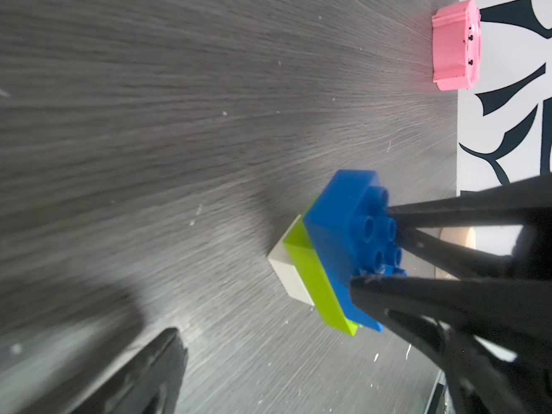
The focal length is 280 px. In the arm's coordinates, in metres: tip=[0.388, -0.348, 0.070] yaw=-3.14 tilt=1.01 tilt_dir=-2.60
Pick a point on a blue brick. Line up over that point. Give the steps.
Blue brick: pixel (349, 223)
Spot straight below the gripper: (220, 306)
Gap right in the picture: about 0.009 m
Gap up in the picture: about 0.038 m
Picture right, in the arm's axes = (cos(yaw), sin(yaw)) = (cos(-3.14), sin(-3.14)) = (-1.000, -0.002)
Picture up, in the arm's axes = (-sin(yaw), cos(yaw)) = (0.002, -1.000)
Move = gap right * picture right + gap up * picture up = 0.009 * (-1.000, -0.002) + 0.038 * (0.002, -1.000) = (-0.009, -0.038) m
Target = tip + move = (0.388, -0.348) + (-0.009, -0.038) = (0.379, -0.386) m
Length of the move = sqrt((-0.009)^2 + (-0.038)^2) = 0.039 m
Lined up before the move (within 0.02 m)? 0.039 >= 0.02, so no
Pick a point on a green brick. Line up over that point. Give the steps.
Green brick: pixel (298, 245)
Spot straight below the gripper: (220, 306)
Gap right in the picture: about 0.020 m
Gap up in the picture: about 0.025 m
Picture right, in the arm's axes = (cos(yaw), sin(yaw)) = (cos(-3.14), sin(-3.14)) = (-1.000, -0.002)
Picture up, in the arm's axes = (-sin(yaw), cos(yaw)) = (0.002, -1.000)
Move = gap right * picture right + gap up * picture up = 0.020 * (-1.000, -0.002) + 0.025 * (0.002, -1.000) = (-0.020, -0.025) m
Target = tip + move = (0.388, -0.348) + (-0.020, -0.025) = (0.368, -0.373) m
Length of the move = sqrt((-0.020)^2 + (-0.025)^2) = 0.032 m
Lined up before the move (within 0.02 m)? 0.032 >= 0.02, so no
